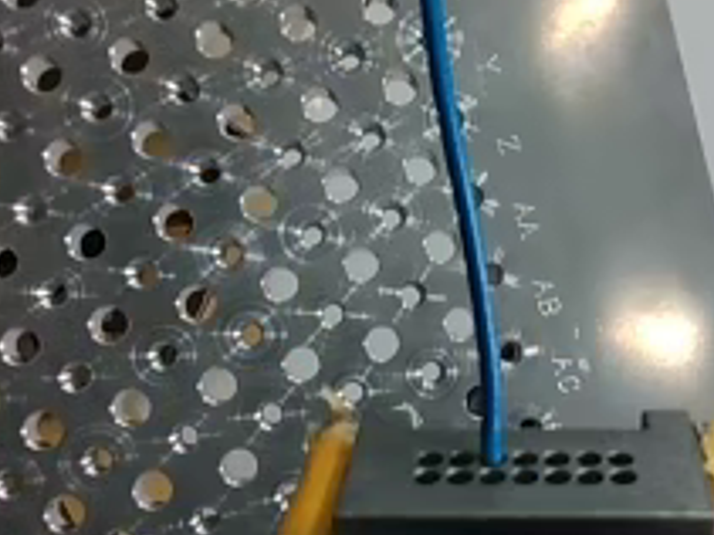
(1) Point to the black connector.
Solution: (x=529, y=499)
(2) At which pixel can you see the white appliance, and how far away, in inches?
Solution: White appliance not visible.
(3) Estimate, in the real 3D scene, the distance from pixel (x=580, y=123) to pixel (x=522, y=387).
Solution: 2.7 inches.
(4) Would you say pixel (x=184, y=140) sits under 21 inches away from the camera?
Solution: Yes.
